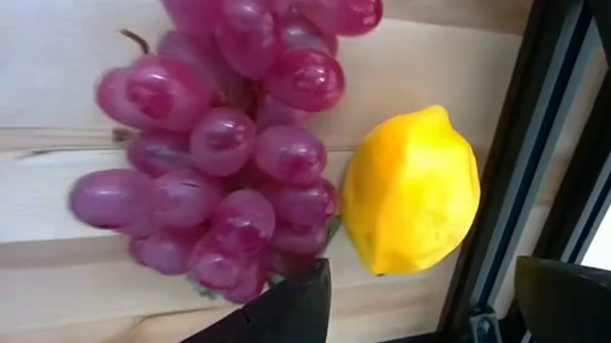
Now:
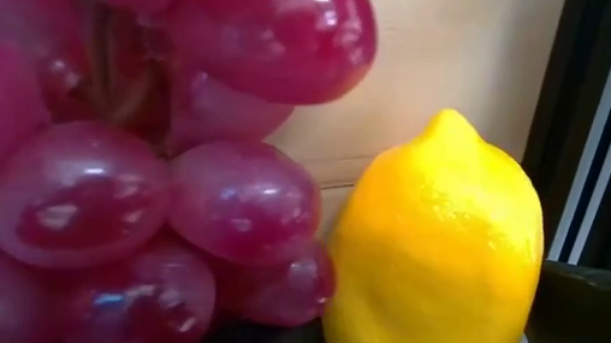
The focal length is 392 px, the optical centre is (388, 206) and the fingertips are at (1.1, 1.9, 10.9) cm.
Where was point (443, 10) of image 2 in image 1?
[437, 44]
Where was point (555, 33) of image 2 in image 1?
[515, 59]
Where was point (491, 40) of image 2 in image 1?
[469, 64]
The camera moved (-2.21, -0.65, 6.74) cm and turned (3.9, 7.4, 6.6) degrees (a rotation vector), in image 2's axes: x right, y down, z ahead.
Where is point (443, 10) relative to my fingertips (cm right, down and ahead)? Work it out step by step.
Match in image 1: (437, 44)
Lens distortion: small
Without the rotation = (437, 44) rotated by (-3.9, -7.4, -6.6) degrees = (369, 74)
Parallax in x = 369 − 443 = -74 px
Pixels from centre = 369 − 388 = -19 px
Depth = (focal length × move right − pixels from centre × move ahead) ÷ parallax = (392 × (-2.21) − (-19) × 6.74) ÷ (-74) = (-866.32 − (-128.06)) ÷ (-74) = -738.26 ÷ (-74) = 10.0 cm
Right of the camera = (x − centre x) × depth ÷ focal length = (443 − 388) × 10.0 ÷ 392 = 1.4 cm
Down from the camera = (y − centre y) × depth ÷ focal length = (10 − 206) × 10.0 ÷ 392 = -5.0 cm
Offset = (right, down, depth) − fingertips = (1.4, -5.0, 10.0) − (1.1, 1.9, 10.9) = (0.3, -6.9, -0.9) cm
If I closed now, would that point be between the fingertips? no
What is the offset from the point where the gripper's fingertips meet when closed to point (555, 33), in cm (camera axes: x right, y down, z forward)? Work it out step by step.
Match in image 1: (515, 59)
Lens distortion: small
Without the rotation = (515, 59) rotated by (-3.9, -7.4, -6.6) degrees = (444, 83)
Parallax in x = 444 − 555 = -111 px
Pixels from centre = 444 − 388 = 56 px
Depth = (focal length × move right − pixels from centre × move ahead) ÷ parallax = (392 × (-2.21) − 56 × 6.74) ÷ (-111) = (-866.32 − 377.44) ÷ (-111) = -1243.76 ÷ (-111) = 11.2 cm
Right of the camera = (x − centre x) × depth ÷ focal length = (555 − 388) × 11.2 ÷ 392 = 4.8 cm
Down from the camera = (y − centre y) × depth ÷ focal length = (33 − 206) × 11.2 ÷ 392 = -4.9 cm
Offset = (right, down, depth) − fingertips = (4.8, -4.9, 11.2) − (1.1, 1.9, 10.9) = (3.7, -6.8, 0.3) cm
If I closed now, would that point be between the fingertips? no
